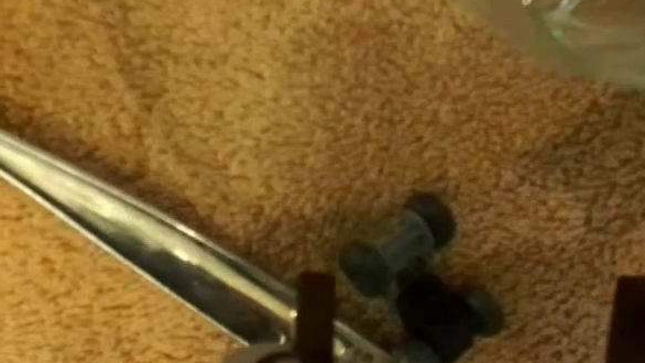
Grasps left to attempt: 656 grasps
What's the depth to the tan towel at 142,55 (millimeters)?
About 174 millimetres.
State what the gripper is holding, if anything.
The gripper doesn't appear to be holding anything, as its fingers are apart.
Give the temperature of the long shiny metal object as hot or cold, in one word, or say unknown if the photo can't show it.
Unknown
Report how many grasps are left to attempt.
There are 656 grasps left to attempt.
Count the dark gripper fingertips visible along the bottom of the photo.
Two fingertips
